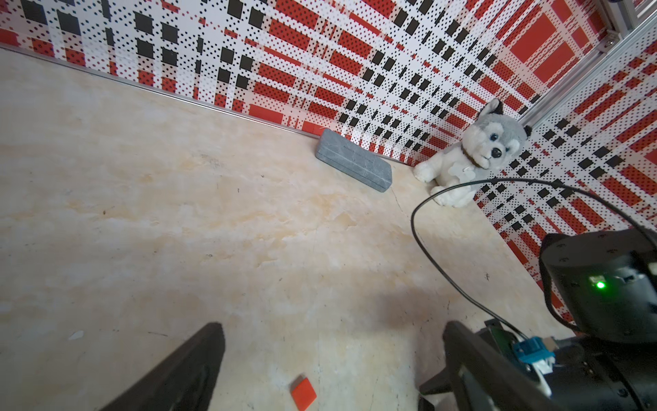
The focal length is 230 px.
In terms of distance to the camera, between the red cap and the grey case the larger belongs to the grey case.
In the real world, the longest dimension of the grey case is about 16.2 centimetres.
The camera is separated from the plush husky by 50.4 centimetres.
